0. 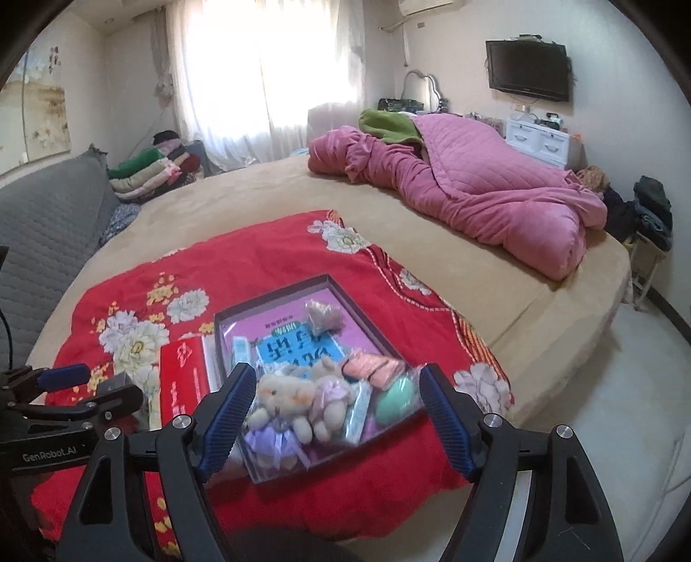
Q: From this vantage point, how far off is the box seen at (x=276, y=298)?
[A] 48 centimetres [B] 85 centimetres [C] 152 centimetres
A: [A] 48 centimetres
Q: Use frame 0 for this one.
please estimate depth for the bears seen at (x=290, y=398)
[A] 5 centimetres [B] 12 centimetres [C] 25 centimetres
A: [C] 25 centimetres
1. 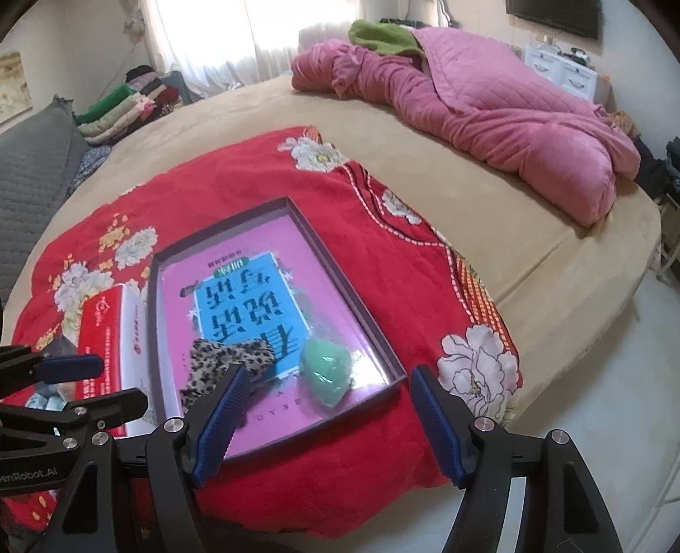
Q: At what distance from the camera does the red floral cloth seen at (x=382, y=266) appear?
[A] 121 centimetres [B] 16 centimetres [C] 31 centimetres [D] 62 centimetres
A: [C] 31 centimetres
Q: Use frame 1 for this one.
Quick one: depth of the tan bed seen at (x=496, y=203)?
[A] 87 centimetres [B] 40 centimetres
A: [B] 40 centimetres
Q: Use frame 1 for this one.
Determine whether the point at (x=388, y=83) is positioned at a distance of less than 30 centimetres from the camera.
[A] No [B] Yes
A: [A] No
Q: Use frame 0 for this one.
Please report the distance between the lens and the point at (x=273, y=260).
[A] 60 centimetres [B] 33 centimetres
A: [A] 60 centimetres
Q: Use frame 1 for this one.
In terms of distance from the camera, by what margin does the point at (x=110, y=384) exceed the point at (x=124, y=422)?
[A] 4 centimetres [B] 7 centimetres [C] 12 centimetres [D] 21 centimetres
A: [B] 7 centimetres
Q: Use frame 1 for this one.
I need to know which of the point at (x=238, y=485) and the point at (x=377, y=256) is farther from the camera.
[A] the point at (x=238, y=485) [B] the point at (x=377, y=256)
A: [B] the point at (x=377, y=256)
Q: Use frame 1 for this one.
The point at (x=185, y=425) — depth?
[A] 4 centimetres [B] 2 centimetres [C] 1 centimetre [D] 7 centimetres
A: [D] 7 centimetres
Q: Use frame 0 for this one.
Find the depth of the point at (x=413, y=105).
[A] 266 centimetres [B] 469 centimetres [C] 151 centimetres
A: [A] 266 centimetres
